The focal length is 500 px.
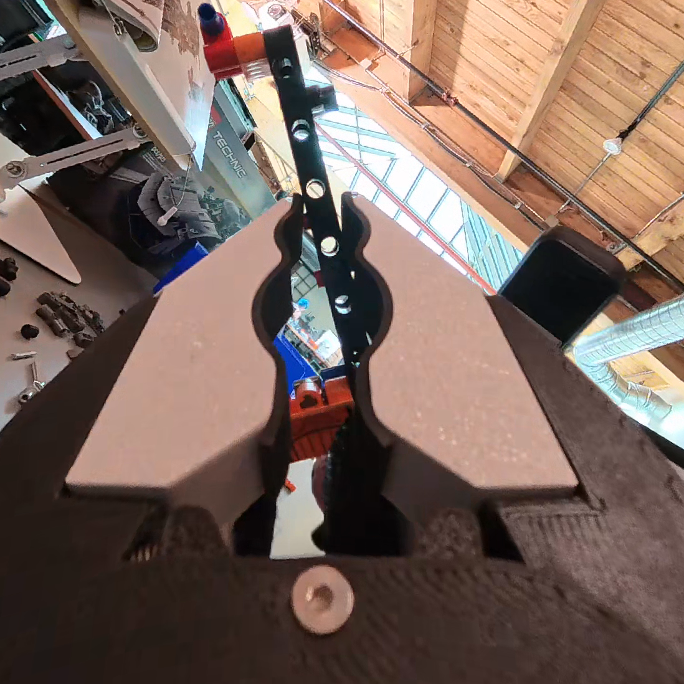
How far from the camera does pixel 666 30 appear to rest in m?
2.547

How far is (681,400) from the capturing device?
4.697m

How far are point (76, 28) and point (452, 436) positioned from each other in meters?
0.381

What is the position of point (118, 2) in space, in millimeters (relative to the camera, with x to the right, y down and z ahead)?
(-153, -232, 299)

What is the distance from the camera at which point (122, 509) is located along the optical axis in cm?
6.5

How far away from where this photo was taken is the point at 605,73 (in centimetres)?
306.8

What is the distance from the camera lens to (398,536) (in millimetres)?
169

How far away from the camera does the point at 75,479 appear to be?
67mm

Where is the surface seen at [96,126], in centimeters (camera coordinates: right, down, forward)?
(-156.4, -138.6, 293.6)

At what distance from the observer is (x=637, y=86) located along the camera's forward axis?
297.4cm

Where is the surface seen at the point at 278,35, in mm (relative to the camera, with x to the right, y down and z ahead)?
(-16, -80, 117)

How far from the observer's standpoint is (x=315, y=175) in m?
0.127

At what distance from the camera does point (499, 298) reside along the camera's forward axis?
3.75 inches
